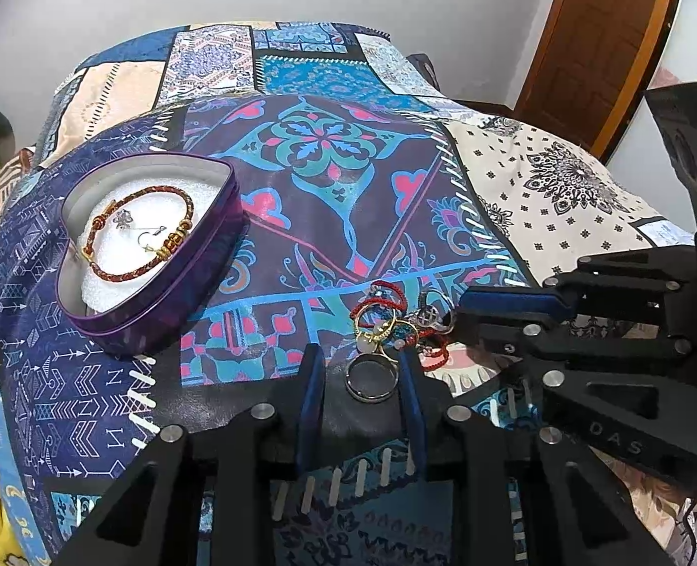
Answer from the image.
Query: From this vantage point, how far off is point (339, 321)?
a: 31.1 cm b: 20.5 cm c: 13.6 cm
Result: c: 13.6 cm
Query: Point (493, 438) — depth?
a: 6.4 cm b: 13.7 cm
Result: a: 6.4 cm
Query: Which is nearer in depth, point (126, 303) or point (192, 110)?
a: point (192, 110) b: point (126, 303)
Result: b: point (126, 303)
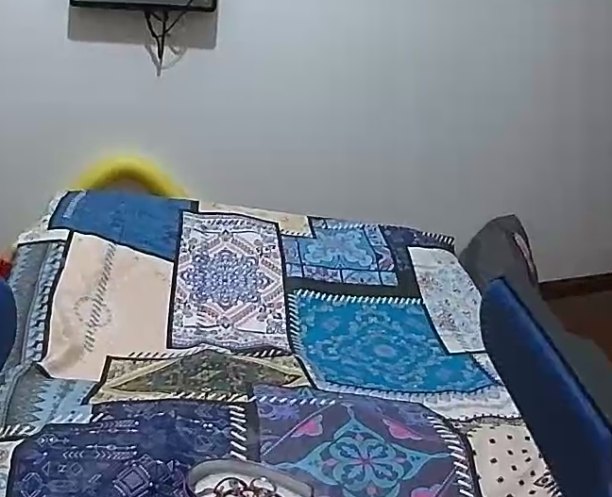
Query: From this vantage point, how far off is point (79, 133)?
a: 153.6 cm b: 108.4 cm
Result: a: 153.6 cm
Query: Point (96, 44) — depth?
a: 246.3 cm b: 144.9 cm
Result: b: 144.9 cm
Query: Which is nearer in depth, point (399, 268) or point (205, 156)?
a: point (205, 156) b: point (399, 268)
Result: b: point (399, 268)
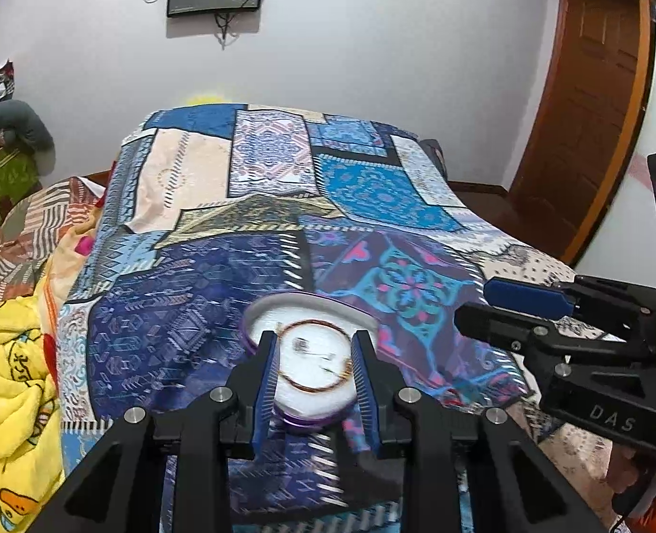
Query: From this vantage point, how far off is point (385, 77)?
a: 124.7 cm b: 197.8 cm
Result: a: 124.7 cm
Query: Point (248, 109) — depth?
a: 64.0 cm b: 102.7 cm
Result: a: 64.0 cm
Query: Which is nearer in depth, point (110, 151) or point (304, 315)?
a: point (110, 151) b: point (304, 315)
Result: b: point (304, 315)
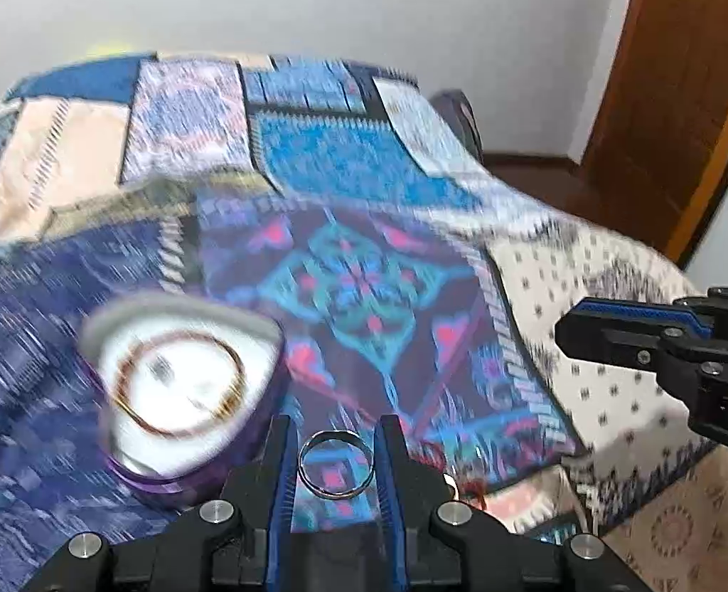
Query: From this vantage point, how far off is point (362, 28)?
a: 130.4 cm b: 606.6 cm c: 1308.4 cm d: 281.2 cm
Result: a: 130.4 cm
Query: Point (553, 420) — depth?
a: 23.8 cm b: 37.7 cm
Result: a: 23.8 cm
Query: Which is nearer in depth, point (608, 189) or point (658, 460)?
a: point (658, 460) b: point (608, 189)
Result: a: point (658, 460)
